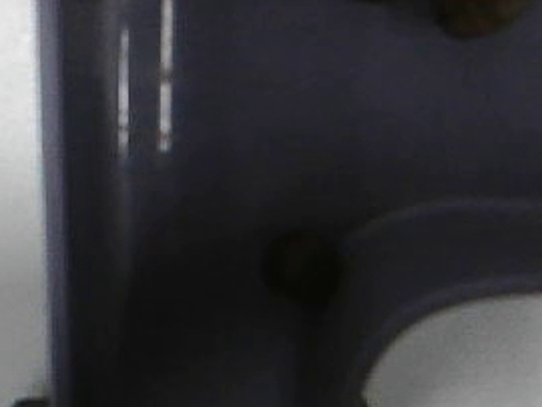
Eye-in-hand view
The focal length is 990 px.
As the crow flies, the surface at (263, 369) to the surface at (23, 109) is 42 millimetres.
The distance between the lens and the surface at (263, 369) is 119 millimetres.
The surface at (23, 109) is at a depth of 107 millimetres.
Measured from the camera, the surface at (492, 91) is 115 millimetres away.
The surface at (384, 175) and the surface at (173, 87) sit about 26 millimetres from each other.
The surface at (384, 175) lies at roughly 116 millimetres from the camera.
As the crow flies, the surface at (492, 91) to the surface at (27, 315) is 59 millimetres.
